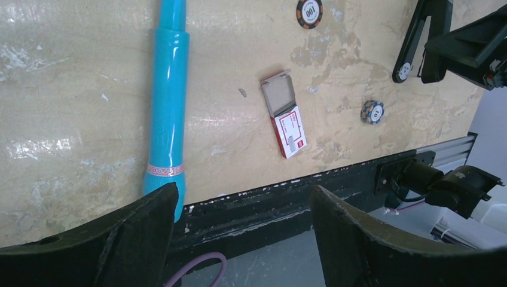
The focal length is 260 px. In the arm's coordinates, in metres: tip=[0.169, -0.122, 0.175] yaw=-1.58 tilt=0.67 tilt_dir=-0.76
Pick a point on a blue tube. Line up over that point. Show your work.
Blue tube: pixel (164, 171)
Going straight down, the gripper lands at: (183, 126)
Offset right in the picture ~ -0.024 m
Offset up in the picture ~ -0.043 m
Picture right, in the arm's axes = (cos(yaw), sin(yaw)) = (cos(-1.58), sin(-1.58)) = (-0.009, -1.000)
Picture up, in the arm's axes = (-sin(yaw), cos(yaw)) = (1.000, -0.009)
Move = offset right * picture right + offset up * picture up = -0.024 * (-0.009, -1.000) + (-0.043) * (1.000, -0.009) = (-0.043, 0.024) m
Goal = tip + move = (0.169, -0.122) + (-0.043, 0.024) = (0.126, -0.098) m
Distance to move = sqrt((-0.043)**2 + 0.024**2) = 0.049 m
Lined up already (within 0.02 m)? 0.049 >= 0.02, so no
